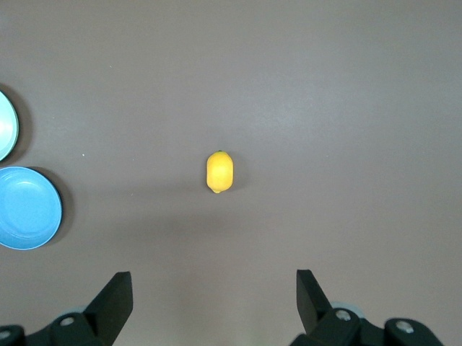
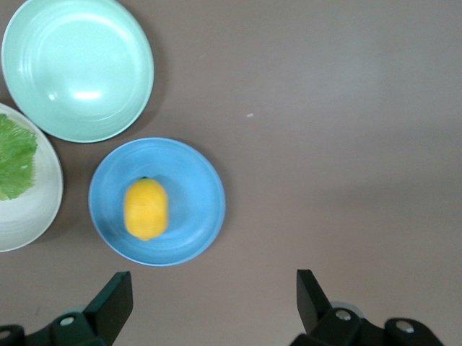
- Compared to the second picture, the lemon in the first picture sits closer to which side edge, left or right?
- right
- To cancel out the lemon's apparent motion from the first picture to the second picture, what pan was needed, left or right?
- left
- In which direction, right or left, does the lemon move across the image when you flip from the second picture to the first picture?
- right
